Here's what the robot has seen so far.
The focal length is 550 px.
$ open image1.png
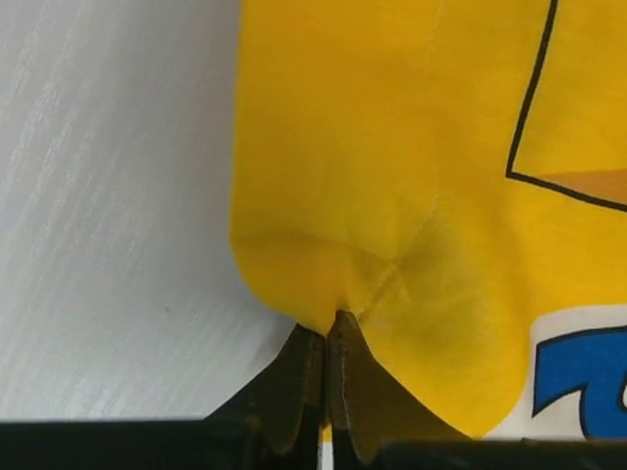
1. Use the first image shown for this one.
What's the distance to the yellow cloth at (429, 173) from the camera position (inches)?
Roughly 5.2 inches from the viewpoint.
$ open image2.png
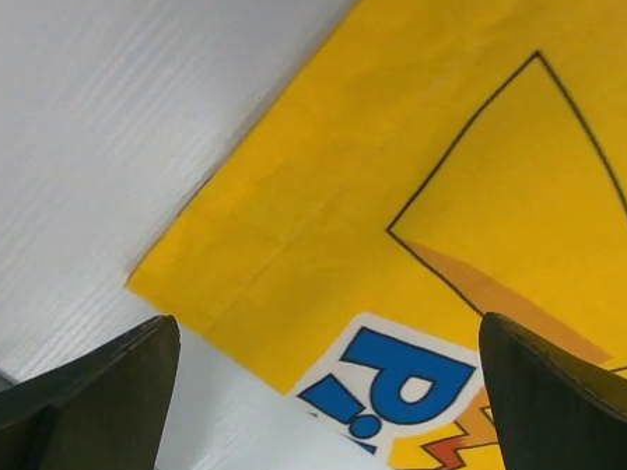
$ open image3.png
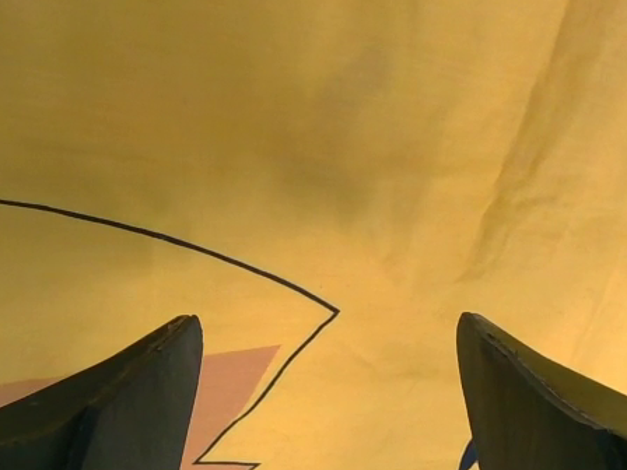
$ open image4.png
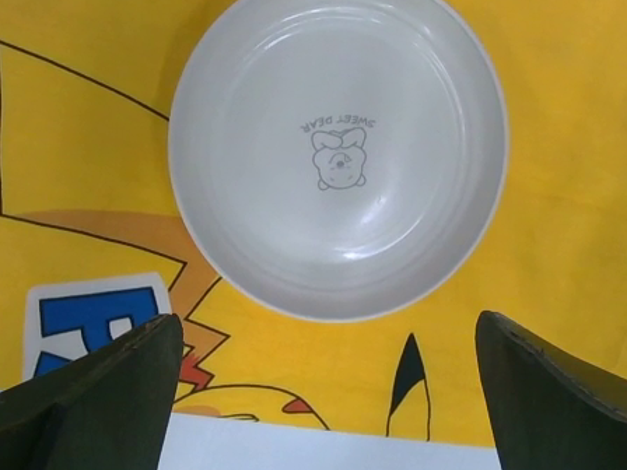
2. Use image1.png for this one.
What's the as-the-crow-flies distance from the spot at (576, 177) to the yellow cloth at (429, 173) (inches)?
1.6 inches
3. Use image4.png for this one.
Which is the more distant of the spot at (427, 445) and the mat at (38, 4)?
Looks like the spot at (427, 445).
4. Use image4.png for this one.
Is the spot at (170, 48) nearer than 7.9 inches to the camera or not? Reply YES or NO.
NO
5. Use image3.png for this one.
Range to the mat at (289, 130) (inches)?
It's 6.0 inches away.
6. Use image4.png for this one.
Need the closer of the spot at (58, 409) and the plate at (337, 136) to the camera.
The spot at (58, 409).
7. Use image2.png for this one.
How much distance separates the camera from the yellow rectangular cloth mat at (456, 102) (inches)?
About 8.3 inches.
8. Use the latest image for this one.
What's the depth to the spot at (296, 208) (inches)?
The spot at (296, 208) sits about 13.1 inches away.
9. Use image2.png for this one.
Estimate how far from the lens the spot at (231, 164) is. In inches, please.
About 8.9 inches from the camera.
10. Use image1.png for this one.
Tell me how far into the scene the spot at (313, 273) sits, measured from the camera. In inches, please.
I'd estimate 5.4 inches.
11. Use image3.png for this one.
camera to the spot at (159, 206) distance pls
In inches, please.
Its depth is about 6.1 inches.
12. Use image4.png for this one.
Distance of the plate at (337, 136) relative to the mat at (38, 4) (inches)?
That's roughly 6.8 inches.
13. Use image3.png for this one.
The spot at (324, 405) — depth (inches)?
Looks like 9.0 inches.
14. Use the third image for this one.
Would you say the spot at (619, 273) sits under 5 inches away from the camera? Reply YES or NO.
NO
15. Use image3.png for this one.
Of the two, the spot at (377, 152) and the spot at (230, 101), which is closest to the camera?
I'd say the spot at (230, 101).
